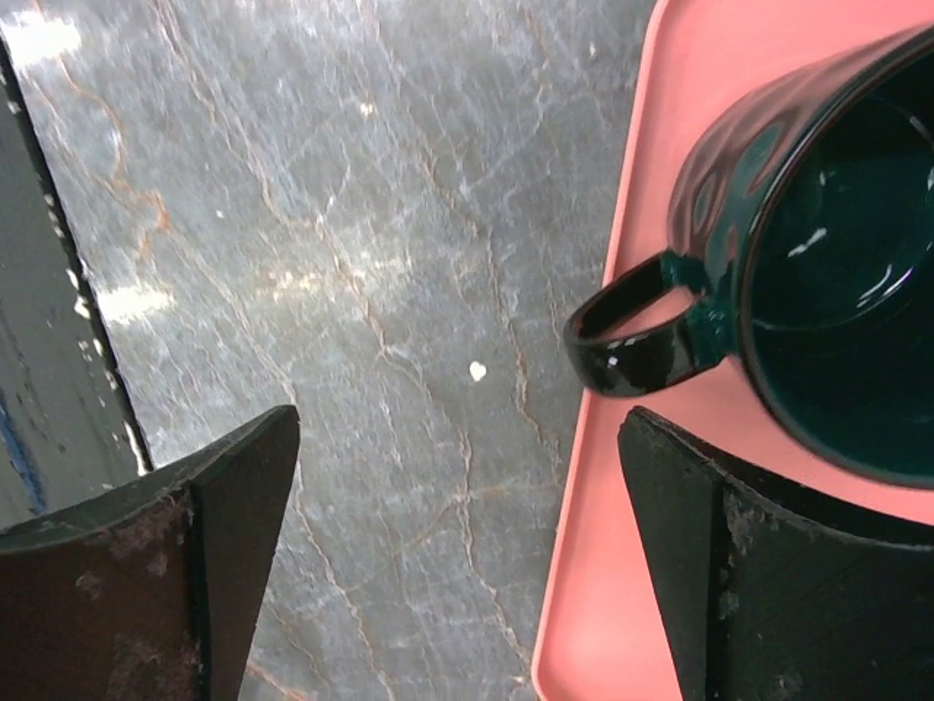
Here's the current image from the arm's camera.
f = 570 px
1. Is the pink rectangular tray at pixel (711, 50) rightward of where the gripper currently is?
yes
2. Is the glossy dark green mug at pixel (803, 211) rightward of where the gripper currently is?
yes
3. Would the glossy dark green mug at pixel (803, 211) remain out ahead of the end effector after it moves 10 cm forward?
no
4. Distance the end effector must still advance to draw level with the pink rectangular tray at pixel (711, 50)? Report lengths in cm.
9 cm
